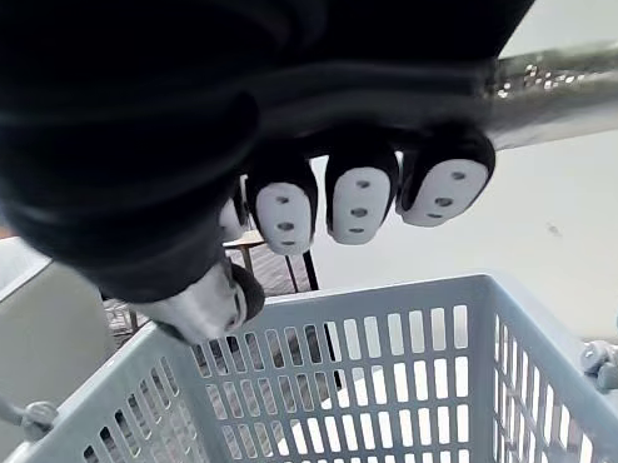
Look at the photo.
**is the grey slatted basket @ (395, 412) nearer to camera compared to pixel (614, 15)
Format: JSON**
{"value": true}

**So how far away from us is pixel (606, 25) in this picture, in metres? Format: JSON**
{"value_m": 0.423}

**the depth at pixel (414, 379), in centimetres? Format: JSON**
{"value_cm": 26.8}

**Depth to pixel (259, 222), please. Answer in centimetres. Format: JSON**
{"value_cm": 8.6}

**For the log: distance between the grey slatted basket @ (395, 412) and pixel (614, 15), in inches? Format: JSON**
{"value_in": 18.2}

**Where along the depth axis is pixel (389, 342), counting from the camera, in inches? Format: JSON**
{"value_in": 10.6}

